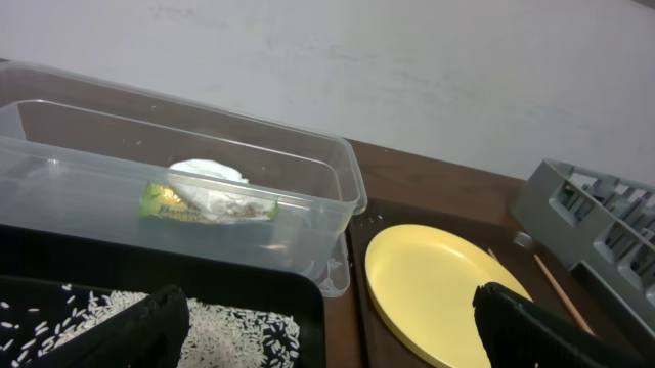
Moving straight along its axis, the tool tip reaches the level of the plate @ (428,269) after 220 mm.
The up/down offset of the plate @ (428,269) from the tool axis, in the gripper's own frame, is 176 mm down.
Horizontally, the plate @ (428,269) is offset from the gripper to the right.
